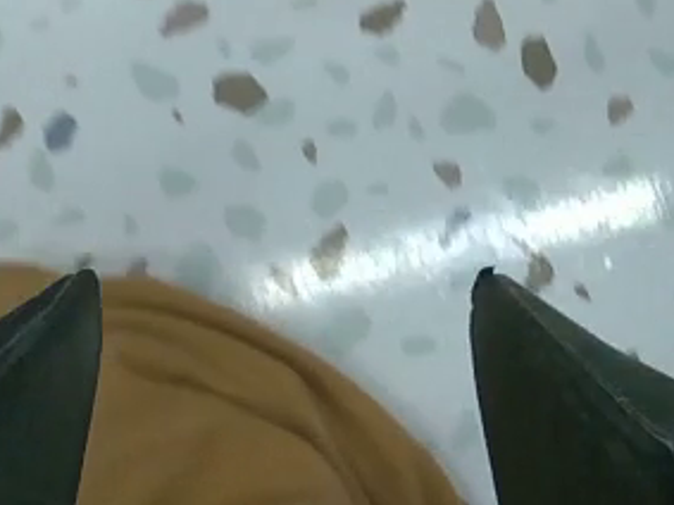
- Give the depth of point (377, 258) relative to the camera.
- 34.4 centimeters
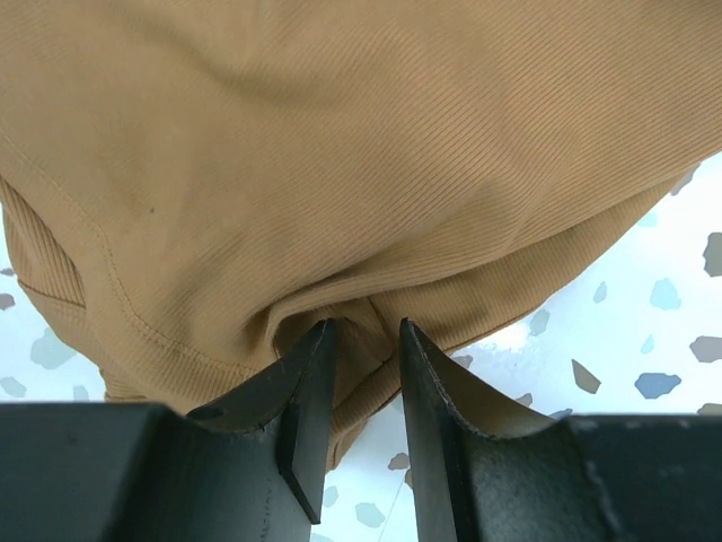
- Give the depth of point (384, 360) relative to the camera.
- 15.8 centimeters
